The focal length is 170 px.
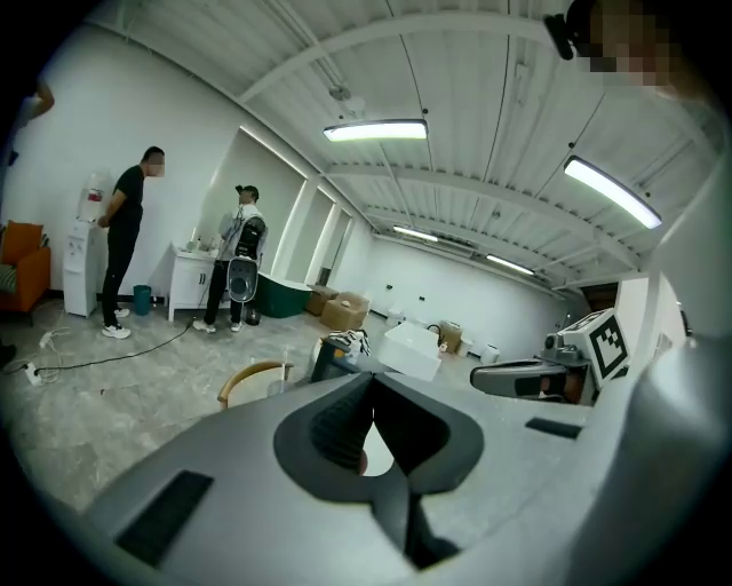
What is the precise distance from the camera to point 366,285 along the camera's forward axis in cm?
531.9

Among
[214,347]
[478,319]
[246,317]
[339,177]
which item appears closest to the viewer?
[214,347]

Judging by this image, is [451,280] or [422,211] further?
[451,280]

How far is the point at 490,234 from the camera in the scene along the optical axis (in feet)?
10.142

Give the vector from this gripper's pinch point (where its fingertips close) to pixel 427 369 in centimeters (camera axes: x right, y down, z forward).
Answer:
(64.3, 82.4, 165.3)

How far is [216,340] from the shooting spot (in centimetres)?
143.8

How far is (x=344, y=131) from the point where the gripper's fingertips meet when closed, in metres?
2.175

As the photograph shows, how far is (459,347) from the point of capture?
4184 millimetres

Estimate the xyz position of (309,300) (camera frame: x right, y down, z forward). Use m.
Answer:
(-1.174, 0.203, 3.315)

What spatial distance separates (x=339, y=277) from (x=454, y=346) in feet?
11.864

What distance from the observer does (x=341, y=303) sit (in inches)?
126.23

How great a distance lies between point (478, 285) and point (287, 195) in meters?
4.952

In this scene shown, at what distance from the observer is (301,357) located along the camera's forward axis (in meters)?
1.863

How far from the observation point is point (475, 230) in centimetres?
325.1

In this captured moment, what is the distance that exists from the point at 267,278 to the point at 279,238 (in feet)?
3.196

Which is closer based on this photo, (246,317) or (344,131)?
(344,131)

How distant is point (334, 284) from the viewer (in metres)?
4.661

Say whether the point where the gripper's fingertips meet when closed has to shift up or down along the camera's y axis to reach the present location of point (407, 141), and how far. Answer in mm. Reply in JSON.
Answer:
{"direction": "up", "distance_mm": 1852}

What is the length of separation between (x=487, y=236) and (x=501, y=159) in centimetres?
215.9

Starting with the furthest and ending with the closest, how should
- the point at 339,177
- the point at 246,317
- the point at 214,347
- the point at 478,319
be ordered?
the point at 478,319 → the point at 339,177 → the point at 246,317 → the point at 214,347

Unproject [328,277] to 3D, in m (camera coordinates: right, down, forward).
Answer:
(-1.090, -0.349, 4.652)

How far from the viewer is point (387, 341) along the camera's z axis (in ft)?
6.369

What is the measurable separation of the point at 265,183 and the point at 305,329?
2414 mm

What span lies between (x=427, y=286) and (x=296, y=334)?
365.3 cm

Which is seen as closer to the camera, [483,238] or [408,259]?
[483,238]

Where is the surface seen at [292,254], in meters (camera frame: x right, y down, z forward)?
(-1.468, -0.686, 3.125)

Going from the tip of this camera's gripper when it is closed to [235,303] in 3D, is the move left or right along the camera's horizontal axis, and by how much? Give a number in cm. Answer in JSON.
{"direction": "left", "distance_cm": 156.3}
